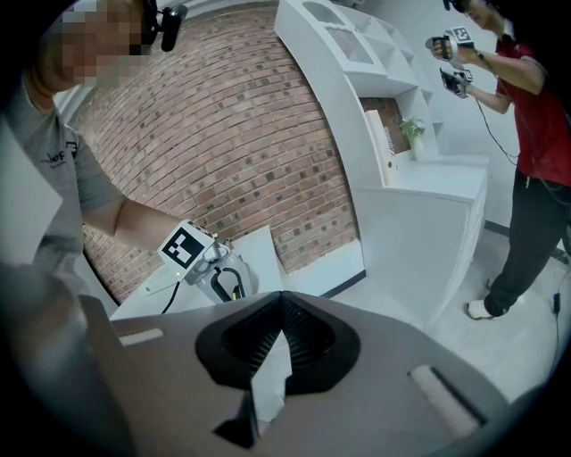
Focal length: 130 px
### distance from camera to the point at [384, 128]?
~16.0 in

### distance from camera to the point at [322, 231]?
~33.2 in

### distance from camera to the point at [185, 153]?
~21.9 in

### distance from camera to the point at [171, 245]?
~7.1 in

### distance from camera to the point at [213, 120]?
~21.3 in

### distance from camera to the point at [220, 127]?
~22.0 in

